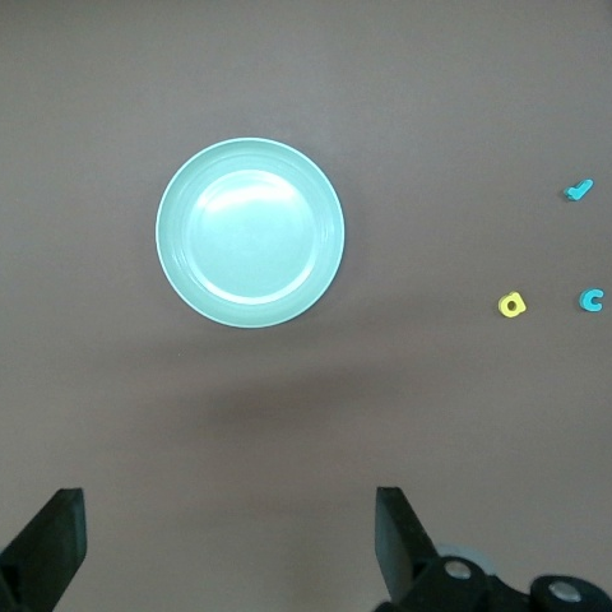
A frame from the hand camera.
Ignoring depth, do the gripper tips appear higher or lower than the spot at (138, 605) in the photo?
Higher

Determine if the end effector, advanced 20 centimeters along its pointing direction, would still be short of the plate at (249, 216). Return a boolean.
True

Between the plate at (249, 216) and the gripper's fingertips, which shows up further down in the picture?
The gripper's fingertips

